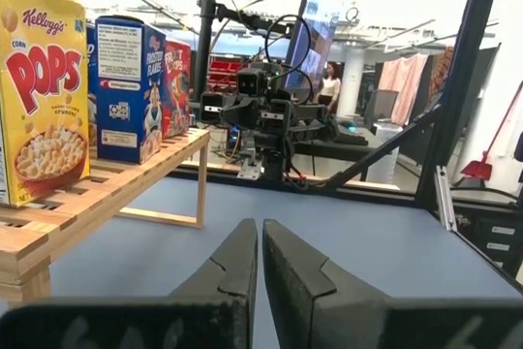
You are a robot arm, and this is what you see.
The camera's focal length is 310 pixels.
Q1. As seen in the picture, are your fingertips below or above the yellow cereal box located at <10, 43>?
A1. below

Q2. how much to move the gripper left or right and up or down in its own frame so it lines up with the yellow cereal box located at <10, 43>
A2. 12 centimetres left and 7 centimetres up

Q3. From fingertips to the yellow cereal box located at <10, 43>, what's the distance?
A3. 15 centimetres

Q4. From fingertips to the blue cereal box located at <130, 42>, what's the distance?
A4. 21 centimetres

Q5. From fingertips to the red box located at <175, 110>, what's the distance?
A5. 31 centimetres

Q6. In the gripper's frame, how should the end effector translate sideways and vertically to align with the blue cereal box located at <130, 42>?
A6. 9 centimetres left and 7 centimetres up

